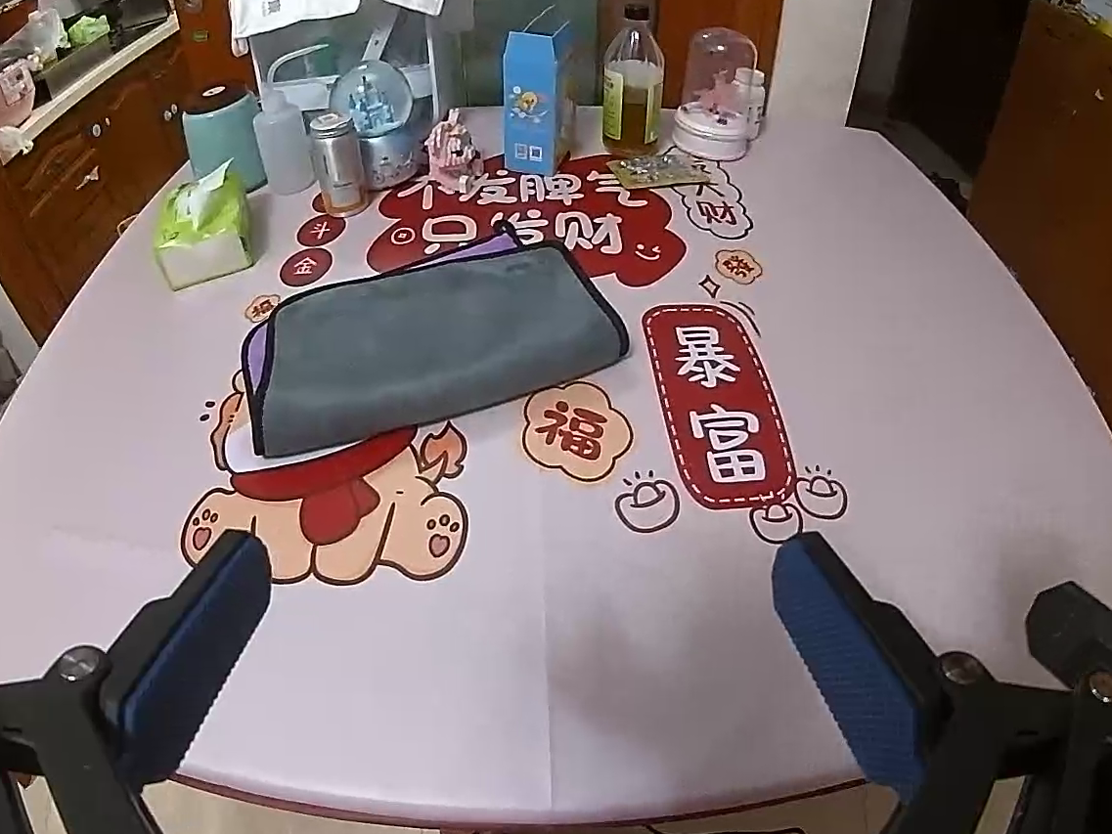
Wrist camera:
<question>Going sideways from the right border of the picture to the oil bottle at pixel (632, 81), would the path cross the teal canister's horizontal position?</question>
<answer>No</answer>
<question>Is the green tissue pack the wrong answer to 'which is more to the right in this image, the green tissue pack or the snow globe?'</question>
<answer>Yes</answer>
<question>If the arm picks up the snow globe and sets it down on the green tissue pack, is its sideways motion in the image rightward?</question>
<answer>No</answer>
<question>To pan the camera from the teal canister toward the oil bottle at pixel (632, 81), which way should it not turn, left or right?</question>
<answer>Left</answer>
